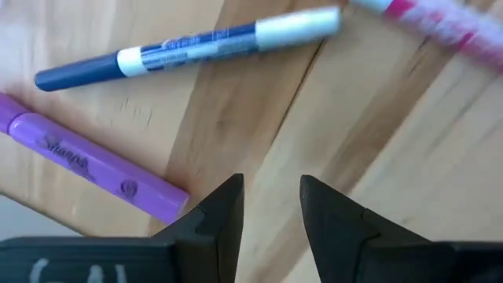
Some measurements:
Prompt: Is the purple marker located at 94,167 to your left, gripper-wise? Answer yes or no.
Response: yes

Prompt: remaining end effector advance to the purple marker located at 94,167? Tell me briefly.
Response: 2.0 cm forward.

